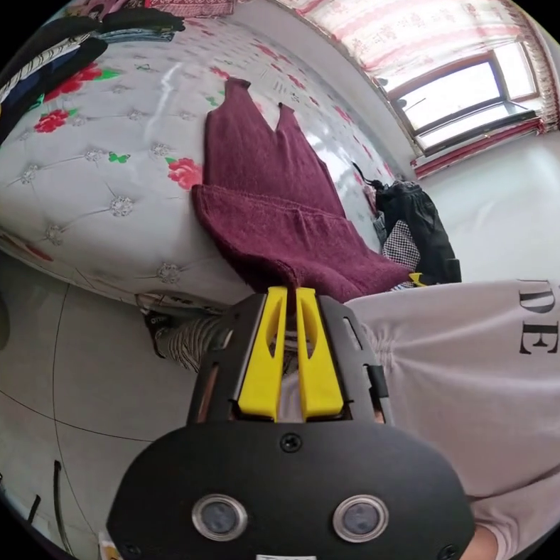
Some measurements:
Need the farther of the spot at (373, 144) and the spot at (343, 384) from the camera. The spot at (373, 144).
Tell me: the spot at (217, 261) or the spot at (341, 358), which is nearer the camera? The spot at (341, 358).
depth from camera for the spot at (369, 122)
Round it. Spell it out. One hundred thirty-nine centimetres.
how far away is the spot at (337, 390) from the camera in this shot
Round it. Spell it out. Six centimetres.
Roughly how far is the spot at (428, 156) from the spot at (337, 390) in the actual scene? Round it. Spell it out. Two hundred eight centimetres.
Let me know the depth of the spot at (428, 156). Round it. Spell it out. One hundred twenty-six centimetres.
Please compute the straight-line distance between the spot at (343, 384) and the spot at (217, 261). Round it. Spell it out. Twenty-four centimetres.
